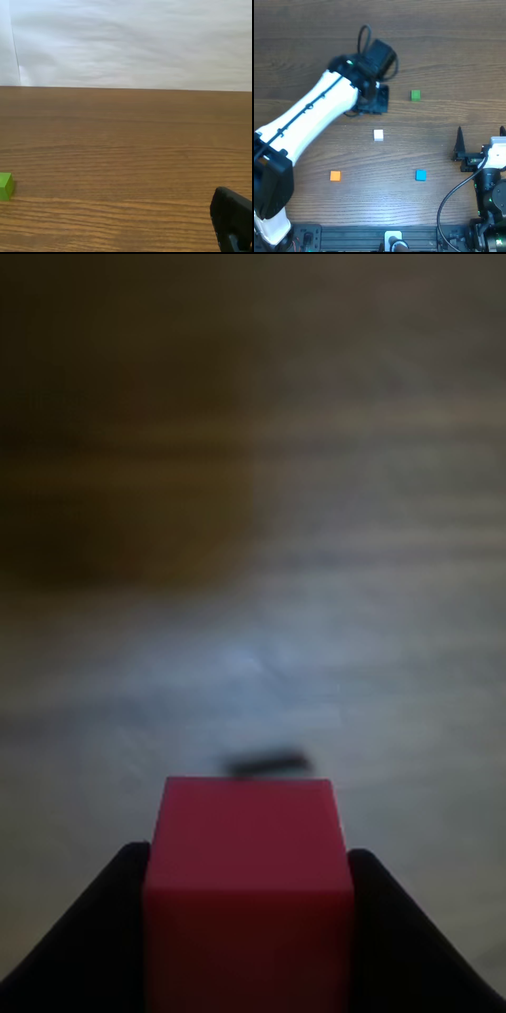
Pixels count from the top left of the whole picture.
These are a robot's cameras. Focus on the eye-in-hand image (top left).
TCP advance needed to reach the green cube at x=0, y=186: 15.5 centimeters
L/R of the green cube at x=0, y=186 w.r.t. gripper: Left
